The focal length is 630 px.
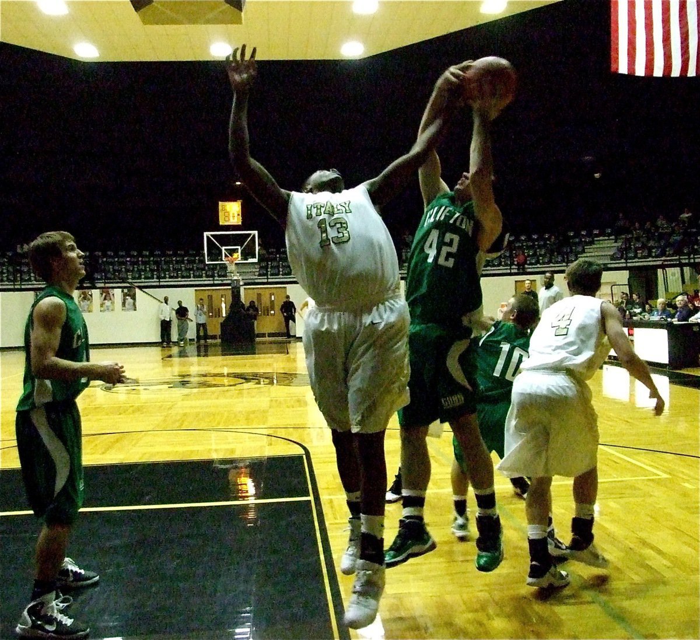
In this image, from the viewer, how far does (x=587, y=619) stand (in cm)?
234

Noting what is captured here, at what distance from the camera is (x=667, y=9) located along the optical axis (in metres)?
4.91

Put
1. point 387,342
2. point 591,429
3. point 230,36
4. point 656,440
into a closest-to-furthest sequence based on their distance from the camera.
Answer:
point 387,342 → point 591,429 → point 656,440 → point 230,36

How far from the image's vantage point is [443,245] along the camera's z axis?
2.62 metres

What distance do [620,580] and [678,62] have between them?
412 cm

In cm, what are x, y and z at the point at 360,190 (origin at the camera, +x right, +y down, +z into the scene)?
(4, -49, 237)

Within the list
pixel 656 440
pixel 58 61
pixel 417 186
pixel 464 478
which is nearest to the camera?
pixel 464 478

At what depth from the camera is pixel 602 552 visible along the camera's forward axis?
303 centimetres

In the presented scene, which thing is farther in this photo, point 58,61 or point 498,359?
point 58,61

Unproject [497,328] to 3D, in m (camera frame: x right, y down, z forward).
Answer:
(0.84, 0.05, 3.58)

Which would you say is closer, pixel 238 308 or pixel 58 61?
pixel 58 61

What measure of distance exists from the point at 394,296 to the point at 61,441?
4.63 ft

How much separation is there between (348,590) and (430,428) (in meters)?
0.85

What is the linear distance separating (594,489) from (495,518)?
580mm

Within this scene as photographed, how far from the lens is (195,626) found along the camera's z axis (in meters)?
2.33

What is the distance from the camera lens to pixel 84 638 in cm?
227

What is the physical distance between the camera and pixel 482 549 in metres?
2.58

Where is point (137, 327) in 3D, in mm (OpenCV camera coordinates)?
(-7665, 253, 22625)

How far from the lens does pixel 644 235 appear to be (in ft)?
68.9

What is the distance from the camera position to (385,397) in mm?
2215

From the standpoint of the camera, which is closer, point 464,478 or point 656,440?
point 464,478

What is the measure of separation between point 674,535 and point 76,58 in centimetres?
736

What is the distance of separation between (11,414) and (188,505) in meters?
5.03
